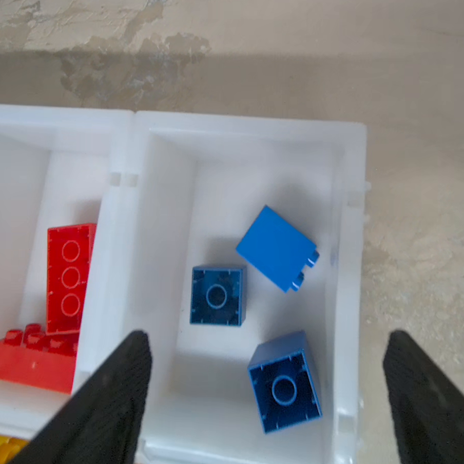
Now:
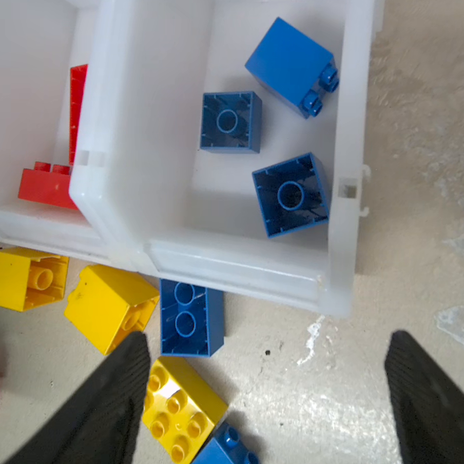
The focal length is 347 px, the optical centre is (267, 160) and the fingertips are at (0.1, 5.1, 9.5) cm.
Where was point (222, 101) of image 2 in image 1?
[211, 276]
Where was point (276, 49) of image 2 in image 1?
[265, 238]
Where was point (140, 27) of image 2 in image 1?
[139, 231]
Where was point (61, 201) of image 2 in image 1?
[38, 382]
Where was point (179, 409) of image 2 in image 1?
out of view
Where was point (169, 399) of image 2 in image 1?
out of view
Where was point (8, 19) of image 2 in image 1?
out of view
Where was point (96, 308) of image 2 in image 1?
out of view
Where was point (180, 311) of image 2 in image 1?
out of view
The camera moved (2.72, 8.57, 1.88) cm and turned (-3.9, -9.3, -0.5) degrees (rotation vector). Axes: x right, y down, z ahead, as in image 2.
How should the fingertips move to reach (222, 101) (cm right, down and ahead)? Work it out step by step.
Same point in image 1: (211, 276)
Lens distortion: small, but non-square pixels can throw off triangulation
Estimated depth ≈ 21.5 cm
Right of the camera ≈ -2.8 cm
Down from the camera ≈ -3.4 cm
From the fingertips = (right, down, depth) − fingertips = (-2.8, -3.4, 21.5) − (0.1, 5.1, 9.5) = (-2.9, -8.5, 12.0) cm
If I closed now, would that point be between the fingertips? no
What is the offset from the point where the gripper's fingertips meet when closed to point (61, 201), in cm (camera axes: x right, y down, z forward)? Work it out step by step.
Same point in image 1: (38, 382)
Lens distortion: small, but non-square pixels can throw off triangulation
Estimated depth ≈ 21.9 cm
Right of the camera ≈ -13.1 cm
Down from the camera ≈ 2.4 cm
From the fingertips = (right, down, depth) − fingertips = (-13.1, 2.4, 21.9) − (0.1, 5.1, 9.5) = (-13.2, -2.7, 12.4) cm
If I closed now, would that point be between the fingertips? no
